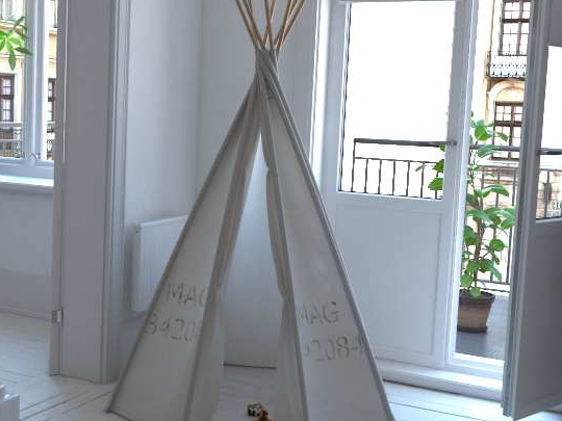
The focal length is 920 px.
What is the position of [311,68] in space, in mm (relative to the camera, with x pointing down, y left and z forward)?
(-652, -138, 4245)

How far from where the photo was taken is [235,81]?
4.44m

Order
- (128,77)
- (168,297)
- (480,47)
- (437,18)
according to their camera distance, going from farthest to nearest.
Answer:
(480,47)
(437,18)
(128,77)
(168,297)

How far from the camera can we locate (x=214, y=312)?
341cm

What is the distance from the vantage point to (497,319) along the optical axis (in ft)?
18.2

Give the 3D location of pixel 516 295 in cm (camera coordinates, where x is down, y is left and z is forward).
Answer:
(32, -88, 356)

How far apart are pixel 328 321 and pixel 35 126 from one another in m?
2.61

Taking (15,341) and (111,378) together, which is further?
(15,341)

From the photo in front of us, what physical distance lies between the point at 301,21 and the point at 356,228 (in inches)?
39.2

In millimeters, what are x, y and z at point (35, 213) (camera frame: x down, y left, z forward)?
(18, 1354, 5008)

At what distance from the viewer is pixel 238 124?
12.1 ft

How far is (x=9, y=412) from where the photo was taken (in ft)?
9.04

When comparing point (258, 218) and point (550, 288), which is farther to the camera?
point (258, 218)

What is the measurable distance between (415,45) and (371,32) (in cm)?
22

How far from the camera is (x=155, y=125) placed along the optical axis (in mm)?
4185

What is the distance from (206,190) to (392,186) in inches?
40.9

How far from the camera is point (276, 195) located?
3.49 m

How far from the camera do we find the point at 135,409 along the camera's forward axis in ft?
11.6

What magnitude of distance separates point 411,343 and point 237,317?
813 millimetres

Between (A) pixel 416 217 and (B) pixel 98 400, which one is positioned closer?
(B) pixel 98 400

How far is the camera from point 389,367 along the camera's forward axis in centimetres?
427

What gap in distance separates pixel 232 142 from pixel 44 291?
1.88m

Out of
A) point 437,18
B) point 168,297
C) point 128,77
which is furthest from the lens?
point 437,18
